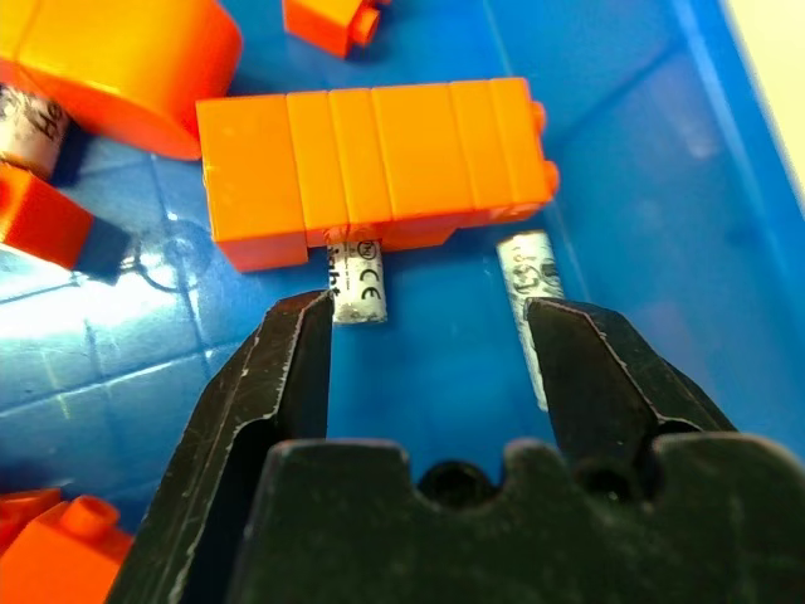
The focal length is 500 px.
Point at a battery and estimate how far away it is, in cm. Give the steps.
Position in the image: (356, 282)
Opposite edges: (329, 285), (382, 280)
Span in pixels = √((382 - 329)² + (285 - 280)²) = 53 px
Actual span ≈ 1.3 cm
Depth = focal length · actual span / span in pixels = 500 · 1.3 / 53 = 12.3 cm
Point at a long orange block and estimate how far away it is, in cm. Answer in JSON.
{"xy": [374, 167], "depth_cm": 10.4}
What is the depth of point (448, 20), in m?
0.144
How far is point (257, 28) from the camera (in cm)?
13.4
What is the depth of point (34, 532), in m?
0.082
